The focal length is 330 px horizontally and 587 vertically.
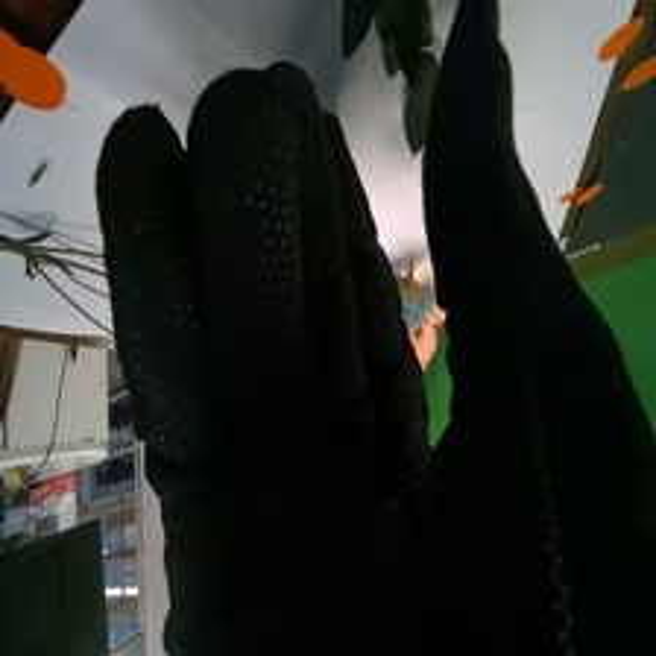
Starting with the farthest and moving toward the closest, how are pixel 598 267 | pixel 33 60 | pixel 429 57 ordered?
1. pixel 598 267
2. pixel 429 57
3. pixel 33 60

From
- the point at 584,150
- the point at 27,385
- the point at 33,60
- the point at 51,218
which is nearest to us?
the point at 33,60

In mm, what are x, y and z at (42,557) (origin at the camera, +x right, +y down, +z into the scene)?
(-619, 280, 705)

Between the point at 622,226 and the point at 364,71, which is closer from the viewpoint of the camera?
the point at 364,71

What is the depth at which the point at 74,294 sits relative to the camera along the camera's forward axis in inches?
7.15

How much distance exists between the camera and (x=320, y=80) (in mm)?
107

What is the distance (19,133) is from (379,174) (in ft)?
0.421

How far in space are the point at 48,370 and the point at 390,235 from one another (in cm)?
218.7

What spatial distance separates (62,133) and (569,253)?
37.6cm

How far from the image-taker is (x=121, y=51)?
86mm

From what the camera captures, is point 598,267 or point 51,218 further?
point 598,267

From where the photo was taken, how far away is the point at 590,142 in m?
0.168

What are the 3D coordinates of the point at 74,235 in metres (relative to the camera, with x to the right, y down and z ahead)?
(-0.111, -0.022, 0.141)

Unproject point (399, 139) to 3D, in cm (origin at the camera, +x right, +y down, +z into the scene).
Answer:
(2.9, -4.4, 13.8)

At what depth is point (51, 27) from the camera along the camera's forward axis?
0.261ft

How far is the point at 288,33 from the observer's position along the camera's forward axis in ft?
0.303

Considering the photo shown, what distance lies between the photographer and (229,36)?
8.9 cm

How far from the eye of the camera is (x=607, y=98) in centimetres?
14.4

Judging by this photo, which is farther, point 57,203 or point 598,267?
point 598,267

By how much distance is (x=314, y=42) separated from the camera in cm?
9.6

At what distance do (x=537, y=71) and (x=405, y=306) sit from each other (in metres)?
0.121

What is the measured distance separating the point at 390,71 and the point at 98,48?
8.4 centimetres

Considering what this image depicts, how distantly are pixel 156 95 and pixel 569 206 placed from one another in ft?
0.818
